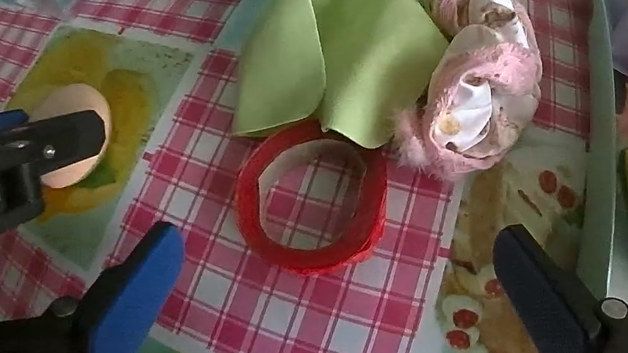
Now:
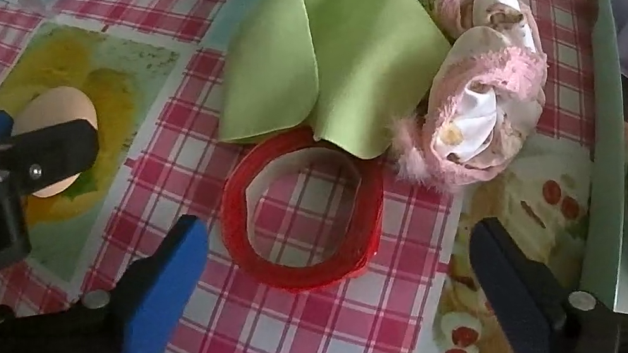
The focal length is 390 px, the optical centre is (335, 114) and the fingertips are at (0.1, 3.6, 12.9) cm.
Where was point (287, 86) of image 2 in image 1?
[296, 83]
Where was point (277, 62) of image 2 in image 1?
[285, 62]
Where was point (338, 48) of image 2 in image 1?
[343, 48]
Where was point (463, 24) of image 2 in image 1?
[460, 23]
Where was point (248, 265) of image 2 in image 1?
[261, 249]
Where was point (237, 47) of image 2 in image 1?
[248, 47]
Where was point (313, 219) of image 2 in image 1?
[321, 206]
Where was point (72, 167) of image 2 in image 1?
[82, 152]
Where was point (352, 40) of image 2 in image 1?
[355, 41]
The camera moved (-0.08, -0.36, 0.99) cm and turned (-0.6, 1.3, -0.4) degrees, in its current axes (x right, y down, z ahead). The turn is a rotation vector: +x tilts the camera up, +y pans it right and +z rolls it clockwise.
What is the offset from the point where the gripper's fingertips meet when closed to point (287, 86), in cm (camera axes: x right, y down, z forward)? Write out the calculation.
In image 1: (296, 83)
Lens distortion: small
Corrected for the turn = (296, 83) rotated by (0.6, -1.3, 0.4) degrees = (287, 78)
Disparity in y = 78 - 86 = -8 px, too small to triangulate
Estimated depth: about 12.2 cm
Right of the camera = (x - centre x) * depth / focal length = (287 - 335) * 12.2 / 390 = -1.5 cm
Down from the camera = (y - centre y) * depth / focal length = (86 - 114) * 12.2 / 390 = -0.9 cm
Offset = (right, down, depth) - fingertips = (-1.5, -0.9, 12.2) - (0.1, 3.6, 12.9) = (-1.6, -4.5, -0.7) cm
Is that point where the fingertips would close? no
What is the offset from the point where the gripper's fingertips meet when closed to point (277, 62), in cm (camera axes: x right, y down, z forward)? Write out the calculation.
In image 1: (285, 62)
Lens distortion: small
Corrected for the turn = (285, 62) rotated by (0.6, -1.3, 0.4) degrees = (276, 57)
Disparity in y = 57 - 62 = -5 px, too small to triangulate
Estimated depth: about 12.3 cm
Right of the camera = (x - centre x) * depth / focal length = (277 - 335) * 12.3 / 390 = -1.8 cm
Down from the camera = (y - centre y) * depth / focal length = (62 - 114) * 12.3 / 390 = -1.6 cm
Offset = (right, down, depth) - fingertips = (-1.8, -1.6, 12.3) - (0.1, 3.6, 12.9) = (-1.9, -5.2, -0.6) cm
Is that point where the fingertips would close? no
